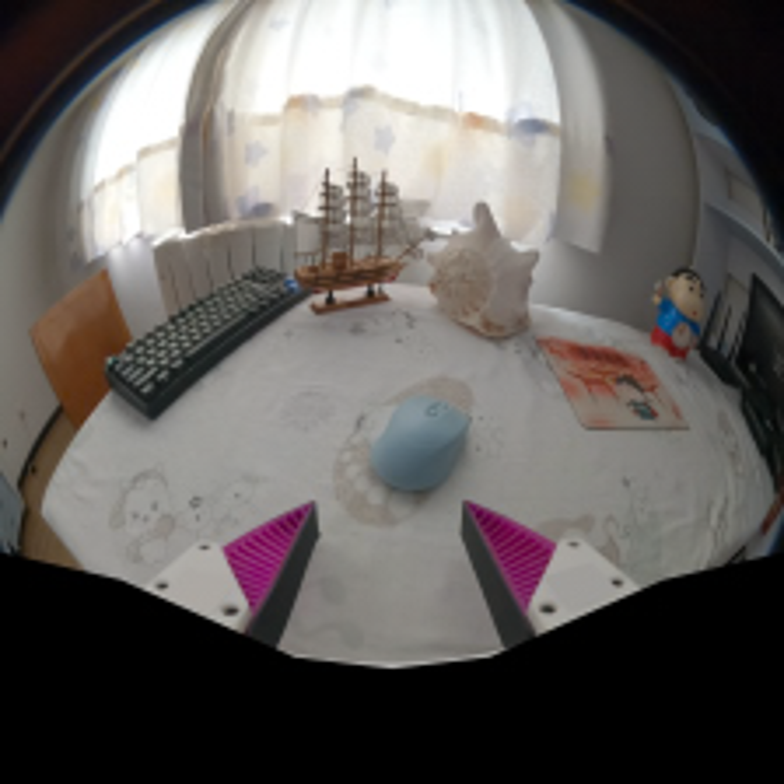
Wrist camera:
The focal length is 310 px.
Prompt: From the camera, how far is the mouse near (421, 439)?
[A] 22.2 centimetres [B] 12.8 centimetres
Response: A

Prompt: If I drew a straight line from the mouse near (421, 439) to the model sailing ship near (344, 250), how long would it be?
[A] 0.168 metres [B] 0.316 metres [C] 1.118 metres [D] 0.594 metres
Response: B

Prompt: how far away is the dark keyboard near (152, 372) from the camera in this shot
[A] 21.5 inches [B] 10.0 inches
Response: B

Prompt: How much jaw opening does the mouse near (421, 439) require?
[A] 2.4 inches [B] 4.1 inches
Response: A

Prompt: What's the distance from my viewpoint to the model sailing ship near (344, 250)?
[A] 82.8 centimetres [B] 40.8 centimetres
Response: B

